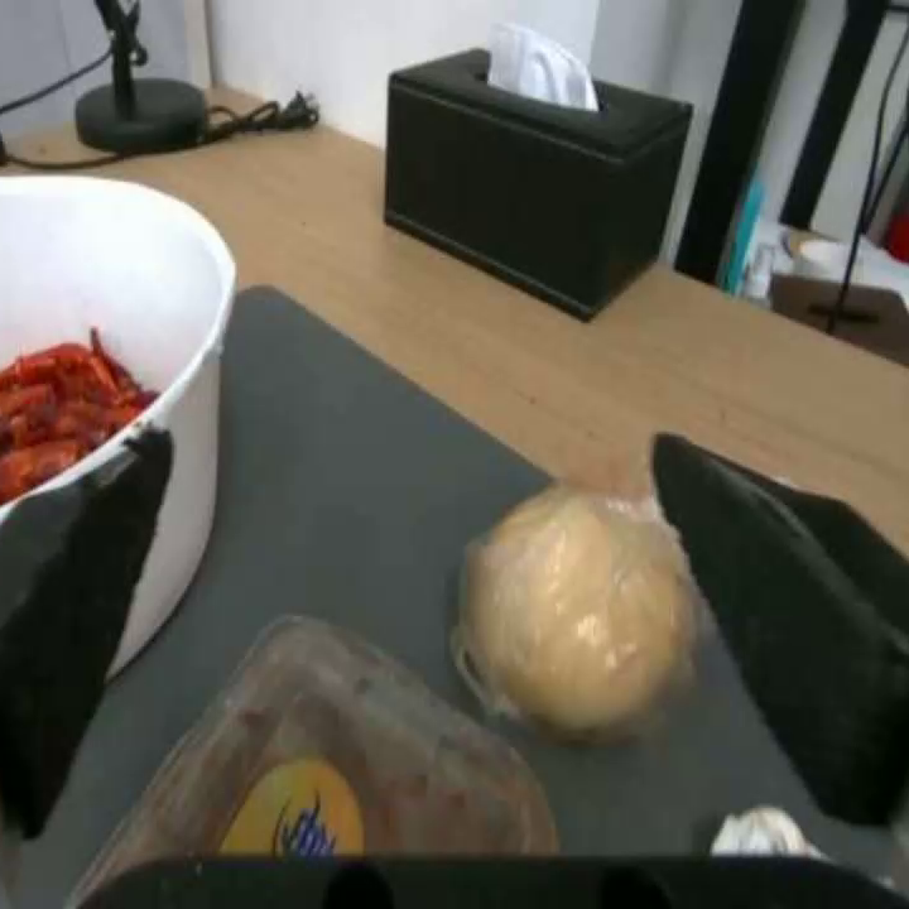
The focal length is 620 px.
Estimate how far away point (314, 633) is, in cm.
25.0
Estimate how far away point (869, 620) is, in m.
0.076
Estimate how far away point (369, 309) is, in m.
0.448
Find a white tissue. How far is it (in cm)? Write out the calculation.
Position in the image: (532, 67)
Endpoints: (490, 50), (593, 83)
Apparent size = sqrt((593 - 490)^2 + (83 - 50)^2) = 108 px
True size ≈ 8.8 cm
Depth = focal length * true size / apparent size = 620 * 8.8 / 108 = 50.5 cm
